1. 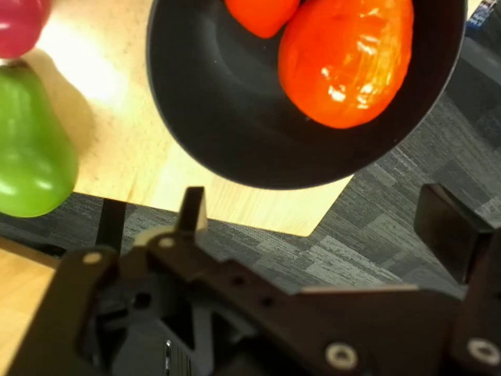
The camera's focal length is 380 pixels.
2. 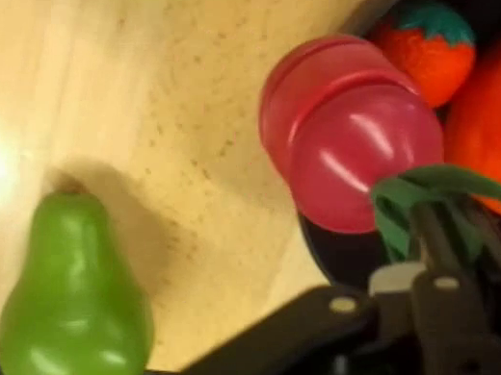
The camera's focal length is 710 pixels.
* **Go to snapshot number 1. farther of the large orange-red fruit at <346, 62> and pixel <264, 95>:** pixel <264, 95>
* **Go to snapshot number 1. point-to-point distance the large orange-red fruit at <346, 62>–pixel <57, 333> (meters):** 0.180
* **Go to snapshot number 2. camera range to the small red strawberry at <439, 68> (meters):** 0.277
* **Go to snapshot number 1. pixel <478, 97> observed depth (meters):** 1.379
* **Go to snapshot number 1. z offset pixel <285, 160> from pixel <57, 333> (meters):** 0.196
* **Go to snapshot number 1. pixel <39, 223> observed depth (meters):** 1.474
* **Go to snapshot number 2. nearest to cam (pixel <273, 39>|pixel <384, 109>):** pixel <384, 109>
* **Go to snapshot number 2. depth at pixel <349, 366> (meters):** 0.112
